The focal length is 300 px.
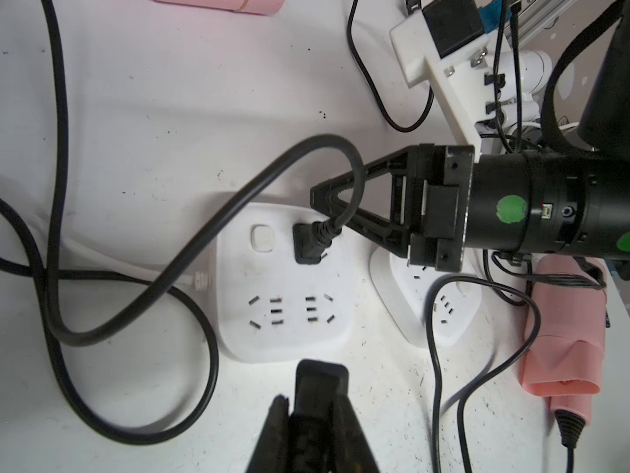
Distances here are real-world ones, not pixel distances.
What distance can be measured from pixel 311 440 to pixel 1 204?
0.195 metres

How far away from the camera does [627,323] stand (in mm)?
502

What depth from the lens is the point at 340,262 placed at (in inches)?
8.63

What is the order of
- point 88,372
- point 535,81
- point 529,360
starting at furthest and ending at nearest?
point 535,81 → point 529,360 → point 88,372

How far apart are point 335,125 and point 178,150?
15.8cm

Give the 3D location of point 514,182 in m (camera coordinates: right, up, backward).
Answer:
(0.110, 0.028, -0.167)

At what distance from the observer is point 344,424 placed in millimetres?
79

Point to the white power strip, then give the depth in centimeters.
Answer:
[281, 321], 18.5 centimeters

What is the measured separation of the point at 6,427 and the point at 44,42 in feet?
0.702

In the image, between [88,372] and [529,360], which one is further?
[529,360]

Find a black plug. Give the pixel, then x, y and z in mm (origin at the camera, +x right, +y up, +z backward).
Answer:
(321,381), at (2, -44, -97)

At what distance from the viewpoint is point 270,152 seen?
25.5cm

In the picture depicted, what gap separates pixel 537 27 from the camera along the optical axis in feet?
2.095

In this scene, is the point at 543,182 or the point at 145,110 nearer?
the point at 543,182

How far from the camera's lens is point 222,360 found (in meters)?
0.188

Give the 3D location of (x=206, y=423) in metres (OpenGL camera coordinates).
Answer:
(-0.065, -0.104, -0.174)

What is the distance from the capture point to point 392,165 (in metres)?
0.186

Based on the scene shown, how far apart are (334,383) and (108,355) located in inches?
5.42

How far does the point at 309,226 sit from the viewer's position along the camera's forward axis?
0.660 ft
